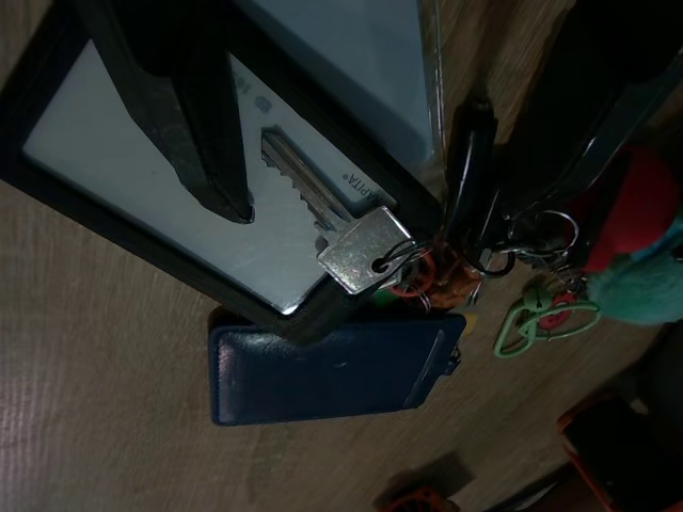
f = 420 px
(1) What is the Euclidean distance between point column 510, row 361 and point column 469, row 170?
a. 6.9 in b. 4.7 in c. 9.9 in
Solution: a
(2) Nearer to camera: point column 13, row 320, or point column 61, row 412?
a. point column 13, row 320 b. point column 61, row 412
Solution: a
(3) Looking at this photo, would you say point column 4, row 256 is nearer to the camera than point column 535, row 354?
a. No b. Yes
Solution: b
(4) Give me the range from the camera to point column 510, row 361.
a. 7.4 in b. 15.7 in c. 23.0 in d. 10.8 in
Solution: d
(5) How far back from the lens is point column 495, row 330?
a. 17.2 in b. 9.7 in
Solution: b
(6) Any idea how far point column 495, row 330 is from point column 535, row 354?
a. 0.7 in b. 1.2 in c. 2.1 in
Solution: c
